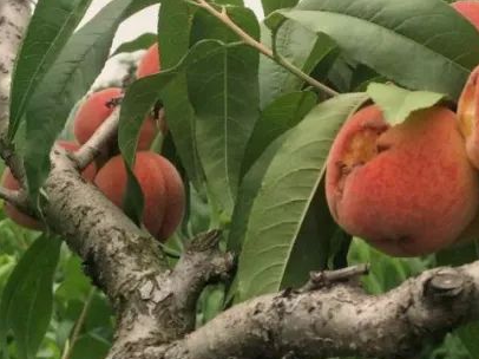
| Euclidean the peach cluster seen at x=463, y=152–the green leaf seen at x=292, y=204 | 10 cm |
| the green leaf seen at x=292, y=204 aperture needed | 4 cm |
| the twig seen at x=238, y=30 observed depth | 99 cm |
